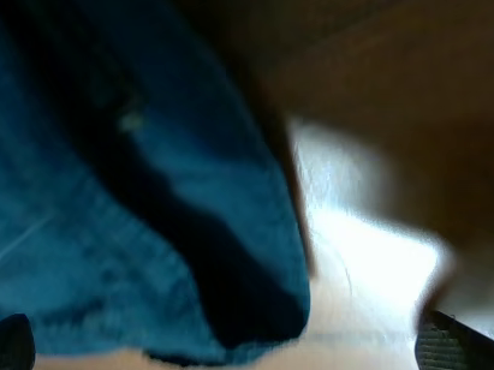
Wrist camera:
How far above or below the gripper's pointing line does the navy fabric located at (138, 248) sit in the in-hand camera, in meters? up by 0.015
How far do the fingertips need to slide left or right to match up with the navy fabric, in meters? left by 0.023
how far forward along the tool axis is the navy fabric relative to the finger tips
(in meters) 0.021
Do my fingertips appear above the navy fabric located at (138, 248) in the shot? no
